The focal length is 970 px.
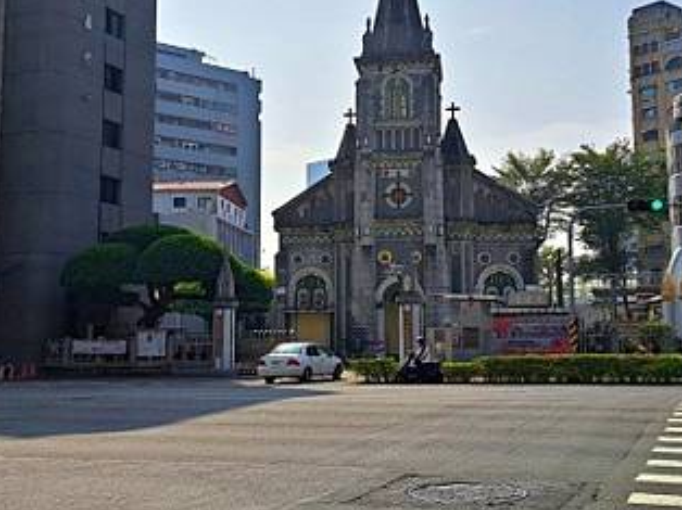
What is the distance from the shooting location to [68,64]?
153 ft

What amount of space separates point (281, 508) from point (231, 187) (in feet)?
227

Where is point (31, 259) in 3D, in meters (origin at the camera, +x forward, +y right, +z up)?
(45.41, -14.29, -0.18)

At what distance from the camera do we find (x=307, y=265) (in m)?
58.3

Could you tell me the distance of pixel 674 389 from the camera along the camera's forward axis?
24526 millimetres

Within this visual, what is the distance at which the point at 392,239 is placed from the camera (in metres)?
56.5

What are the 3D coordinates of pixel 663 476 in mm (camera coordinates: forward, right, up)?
(10248, 3368, -2306)

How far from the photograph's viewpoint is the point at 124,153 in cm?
5121

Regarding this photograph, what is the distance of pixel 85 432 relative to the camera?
16.3m

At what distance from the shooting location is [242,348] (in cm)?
4600

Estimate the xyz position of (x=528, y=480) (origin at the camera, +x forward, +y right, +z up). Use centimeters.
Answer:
(1029, 196, -235)

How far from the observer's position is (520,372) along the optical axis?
30.5m

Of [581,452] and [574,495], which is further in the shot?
[581,452]

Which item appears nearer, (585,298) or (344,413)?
(344,413)

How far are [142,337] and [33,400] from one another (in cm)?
1746

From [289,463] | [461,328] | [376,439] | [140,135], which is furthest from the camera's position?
[140,135]

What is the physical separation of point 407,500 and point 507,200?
4943cm

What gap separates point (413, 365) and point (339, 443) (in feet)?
62.6

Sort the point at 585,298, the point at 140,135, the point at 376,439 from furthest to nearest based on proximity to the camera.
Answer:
the point at 585,298 > the point at 140,135 > the point at 376,439

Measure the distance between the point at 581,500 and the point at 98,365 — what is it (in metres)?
35.8

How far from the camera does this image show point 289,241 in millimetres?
58430

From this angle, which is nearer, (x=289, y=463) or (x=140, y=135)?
(x=289, y=463)

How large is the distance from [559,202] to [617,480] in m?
55.2
